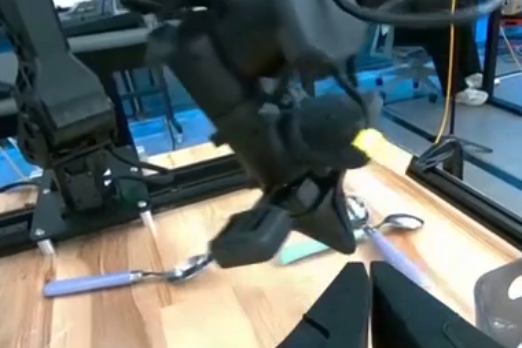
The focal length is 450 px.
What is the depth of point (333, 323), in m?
0.072
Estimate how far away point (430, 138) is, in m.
2.764
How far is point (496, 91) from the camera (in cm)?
336.3
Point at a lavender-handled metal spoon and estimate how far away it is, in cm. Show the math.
Pixel: (80, 285)
Edge pixels: (44, 294), (208, 265)
Apparent size = √((208 - 44)² + (294 - 265)²) = 167 px
Actual size ≈ 15.3 cm
Depth = focal length · actual size / apparent size = 450 · 15.3 / 167 = 41.2 cm
